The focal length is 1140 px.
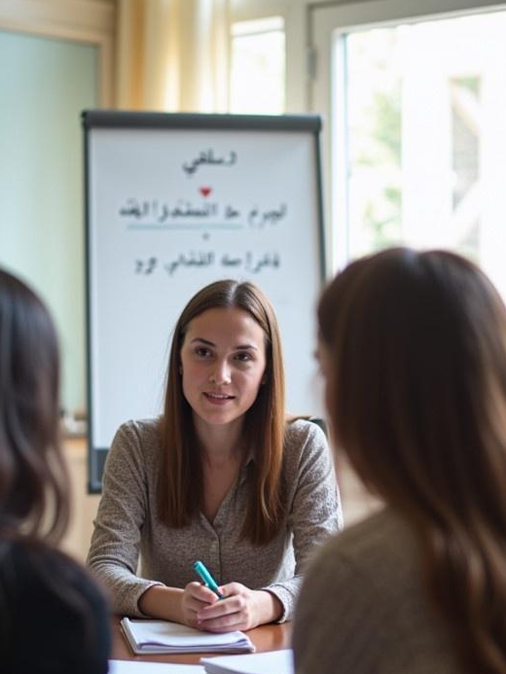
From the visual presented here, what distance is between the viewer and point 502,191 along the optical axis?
367 centimetres

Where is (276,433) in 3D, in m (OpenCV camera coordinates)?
(0.05, 0.19, 2.28)

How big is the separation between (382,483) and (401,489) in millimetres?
24

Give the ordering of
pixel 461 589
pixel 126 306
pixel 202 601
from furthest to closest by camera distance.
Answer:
pixel 126 306 → pixel 202 601 → pixel 461 589

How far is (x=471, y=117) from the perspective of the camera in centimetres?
372

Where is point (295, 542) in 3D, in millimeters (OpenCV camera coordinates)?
(82, 397, 2196)

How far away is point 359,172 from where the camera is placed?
397cm

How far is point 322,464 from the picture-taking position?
227 centimetres

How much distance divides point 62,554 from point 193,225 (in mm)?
2531

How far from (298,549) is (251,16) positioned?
241cm

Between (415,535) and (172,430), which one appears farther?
(172,430)

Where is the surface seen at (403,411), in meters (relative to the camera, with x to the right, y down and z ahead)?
(0.15, 0.07, 1.14)

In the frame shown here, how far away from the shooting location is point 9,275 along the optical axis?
1.20 metres

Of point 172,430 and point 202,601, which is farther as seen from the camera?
point 172,430

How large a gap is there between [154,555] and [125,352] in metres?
1.38

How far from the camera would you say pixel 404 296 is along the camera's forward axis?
1.17 m

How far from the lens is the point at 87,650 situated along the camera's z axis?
3.68 ft

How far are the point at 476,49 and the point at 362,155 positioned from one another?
509mm

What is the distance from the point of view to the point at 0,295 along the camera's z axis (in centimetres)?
115

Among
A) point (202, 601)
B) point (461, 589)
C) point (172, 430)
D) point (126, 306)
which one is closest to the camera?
point (461, 589)

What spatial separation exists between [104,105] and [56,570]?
3.24m

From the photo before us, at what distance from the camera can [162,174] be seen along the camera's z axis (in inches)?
142
